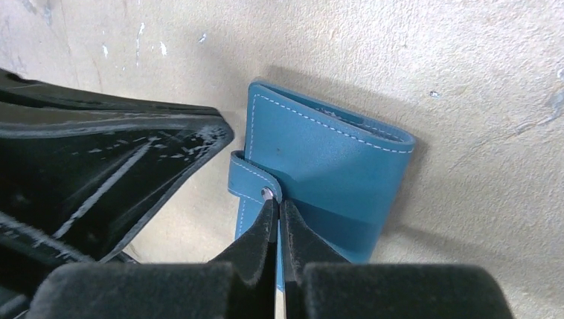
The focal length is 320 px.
(1) the depth at point column 85, row 219, in inches?
Solution: 4.9
(2) Any idea how far point column 481, row 250 is from point column 557, row 145, in inches?
Solution: 1.8
(3) How far off is point column 198, row 44 from whoever took this picture, in inches?
Solution: 6.8
(4) Can you measure point column 85, row 219 to point column 263, row 102, in inches?
Solution: 3.4
(5) Please estimate how far point column 399, row 311 lies from point column 52, row 232. Report lengths in inches.
Solution: 5.0
(6) Is it point column 399, row 311 or point column 52, row 232 that's closer to the camera?
Solution: point column 399, row 311
(7) From this vantage point, how far off is point column 557, row 145, in inches?
Solution: 3.7
